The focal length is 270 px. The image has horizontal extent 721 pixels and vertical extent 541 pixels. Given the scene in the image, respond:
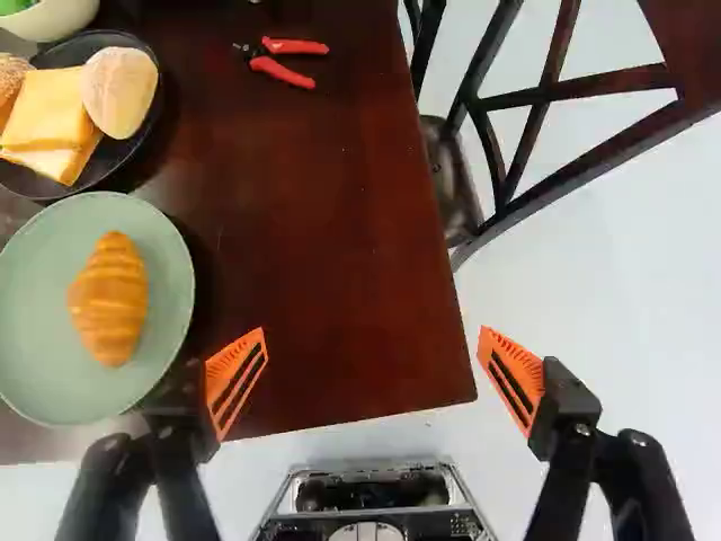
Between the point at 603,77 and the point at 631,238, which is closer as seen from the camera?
the point at 603,77

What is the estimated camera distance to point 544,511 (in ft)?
0.263

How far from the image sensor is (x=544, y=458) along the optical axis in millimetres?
115

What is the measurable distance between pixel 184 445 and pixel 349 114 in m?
0.362

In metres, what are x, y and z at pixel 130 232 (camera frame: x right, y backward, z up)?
(-0.272, -0.296, 0.057)

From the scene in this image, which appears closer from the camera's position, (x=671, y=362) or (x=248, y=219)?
(x=248, y=219)

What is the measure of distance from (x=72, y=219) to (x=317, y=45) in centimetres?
35.9

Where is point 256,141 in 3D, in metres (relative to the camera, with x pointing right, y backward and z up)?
(-0.143, -0.330, 0.176)

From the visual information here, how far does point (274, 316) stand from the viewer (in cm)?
29.3

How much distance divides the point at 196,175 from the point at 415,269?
11.37 inches

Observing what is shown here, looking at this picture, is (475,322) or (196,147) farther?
(475,322)

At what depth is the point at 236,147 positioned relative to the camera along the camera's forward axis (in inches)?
12.97

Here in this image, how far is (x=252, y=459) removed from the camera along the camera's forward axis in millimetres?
915

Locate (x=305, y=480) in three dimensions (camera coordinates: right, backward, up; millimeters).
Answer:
(-218, -880, -653)

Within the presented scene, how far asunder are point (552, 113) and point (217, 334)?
1481 millimetres

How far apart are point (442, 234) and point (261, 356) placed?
22.6 cm

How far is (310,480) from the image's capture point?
2.888ft

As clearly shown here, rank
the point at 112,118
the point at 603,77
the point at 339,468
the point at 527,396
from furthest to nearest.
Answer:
the point at 339,468 → the point at 603,77 → the point at 112,118 → the point at 527,396

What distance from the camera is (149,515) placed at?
89.1 cm

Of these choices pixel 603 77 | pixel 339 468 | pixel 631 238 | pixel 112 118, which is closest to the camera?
pixel 112 118

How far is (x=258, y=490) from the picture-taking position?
2.959 ft

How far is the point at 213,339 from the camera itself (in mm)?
290

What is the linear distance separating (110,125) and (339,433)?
96.9 centimetres
